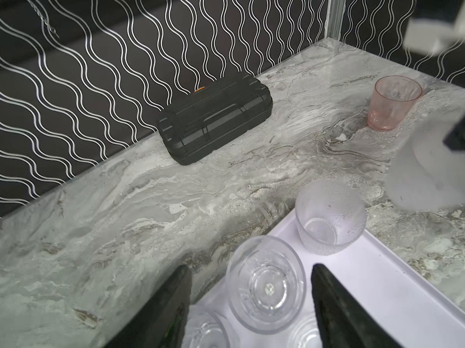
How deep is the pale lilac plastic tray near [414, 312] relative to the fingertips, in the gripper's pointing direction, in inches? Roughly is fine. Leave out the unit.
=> 3
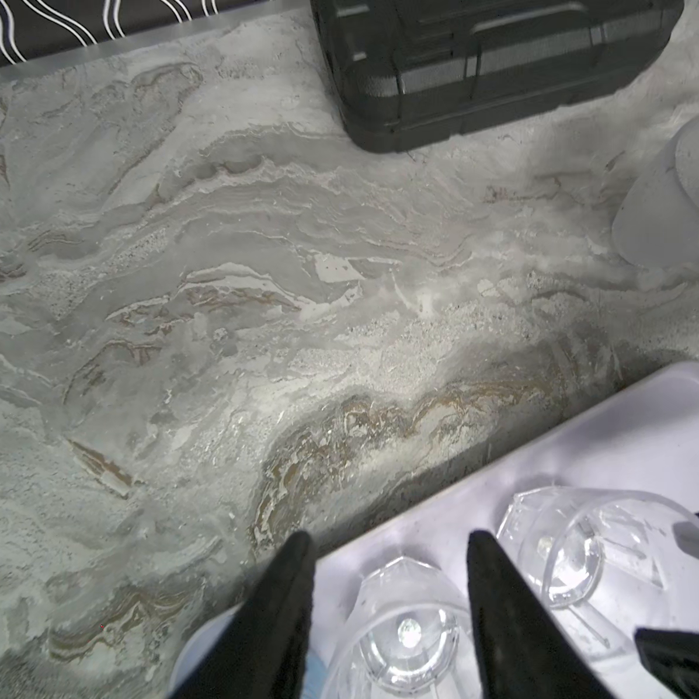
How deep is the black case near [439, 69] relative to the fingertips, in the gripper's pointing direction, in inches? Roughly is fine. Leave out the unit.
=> 9
